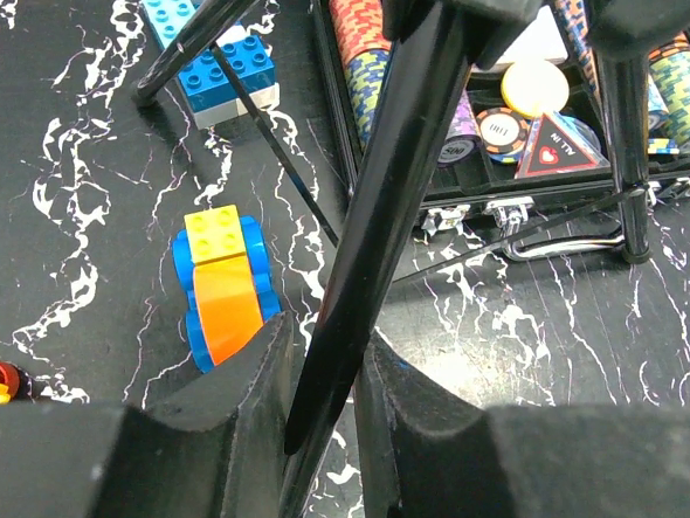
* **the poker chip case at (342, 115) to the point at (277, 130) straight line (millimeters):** 57
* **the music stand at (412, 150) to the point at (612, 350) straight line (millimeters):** 293
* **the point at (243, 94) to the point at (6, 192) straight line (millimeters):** 180
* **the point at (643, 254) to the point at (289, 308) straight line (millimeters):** 254
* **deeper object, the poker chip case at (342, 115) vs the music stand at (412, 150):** poker chip case
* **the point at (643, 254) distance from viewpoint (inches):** 13.1
